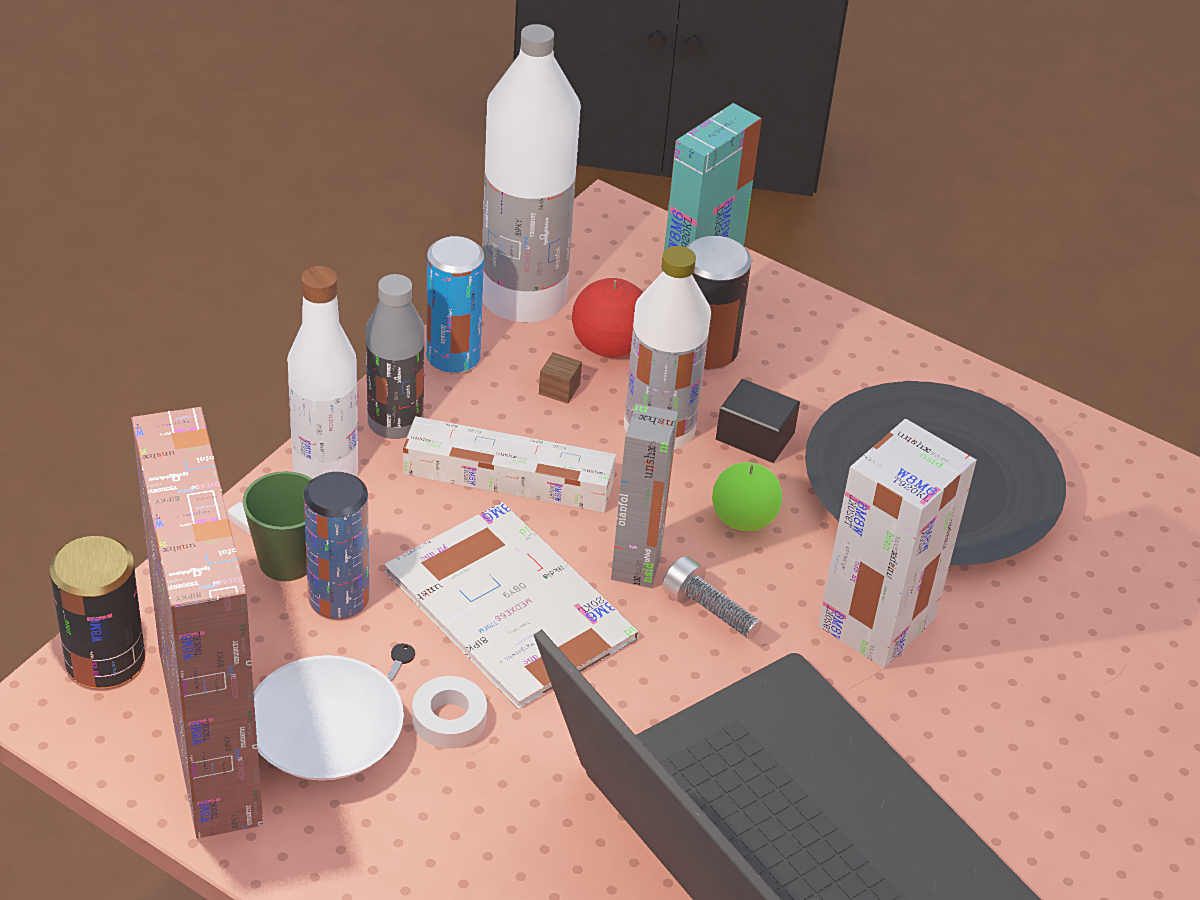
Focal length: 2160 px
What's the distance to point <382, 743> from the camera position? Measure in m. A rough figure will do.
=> 1.8
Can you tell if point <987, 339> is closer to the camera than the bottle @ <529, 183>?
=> nope
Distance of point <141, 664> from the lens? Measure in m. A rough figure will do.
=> 1.8
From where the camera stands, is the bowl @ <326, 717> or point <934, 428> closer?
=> bowl @ <326, 717>
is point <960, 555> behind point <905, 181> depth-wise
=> nope
